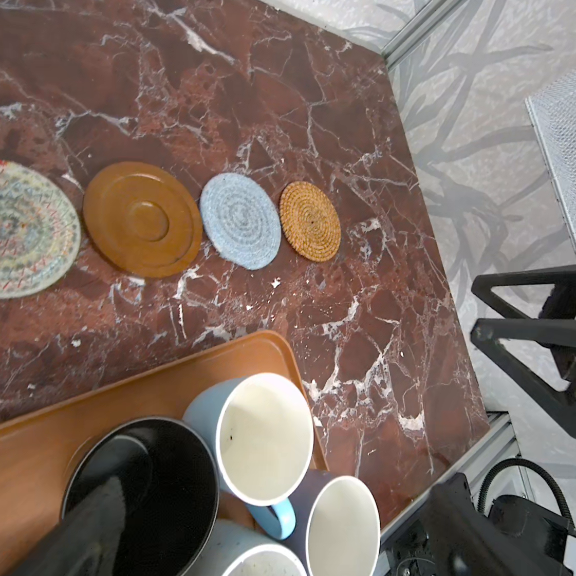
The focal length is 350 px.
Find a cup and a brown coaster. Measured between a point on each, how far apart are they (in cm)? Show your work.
Cup: at (248, 416), depth ≈ 31.3 cm
Brown coaster: at (142, 219), depth ≈ 33.2 cm
Offset in the image plane ≈ 19.9 cm
Depth offset = 33.2 - 31.3 = 1.9 cm
Straight-line distance = sqrt(offset in the image plane^2 + depth offset^2) = sqrt(19.9^2 + 1.9^2) = 20.0 cm
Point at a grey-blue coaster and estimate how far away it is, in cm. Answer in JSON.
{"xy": [241, 223], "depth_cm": 39.7}
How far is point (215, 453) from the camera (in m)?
0.222
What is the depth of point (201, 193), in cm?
37.8
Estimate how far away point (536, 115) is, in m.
0.487
